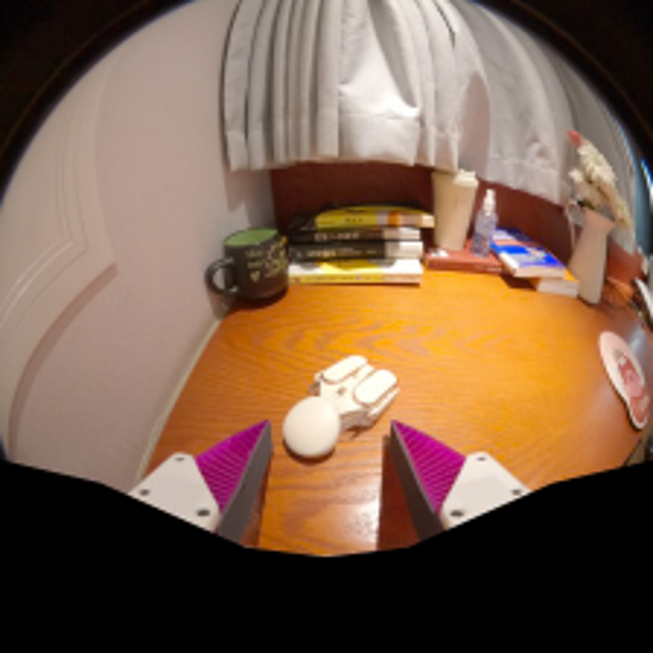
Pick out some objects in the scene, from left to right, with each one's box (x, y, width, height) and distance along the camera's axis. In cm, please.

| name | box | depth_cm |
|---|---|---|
| white plastic device | [128, 452, 94, 79] | 6.9 |
| black mug | [207, 227, 82, 73] | 31.9 |
| white plastic device | [283, 356, 116, 102] | 20.3 |
| book | [286, 216, 137, 29] | 41.8 |
| book | [289, 259, 134, 24] | 38.6 |
| book | [289, 242, 134, 20] | 40.5 |
| book | [315, 204, 119, 26] | 40.4 |
| book | [423, 239, 81, 35] | 41.7 |
| white travel cup | [431, 169, 47, 82] | 36.2 |
| white plastic device | [440, 452, 91, 79] | 7.0 |
| clear spray bottle | [472, 189, 26, 68] | 36.2 |
| book | [490, 227, 76, 50] | 36.2 |

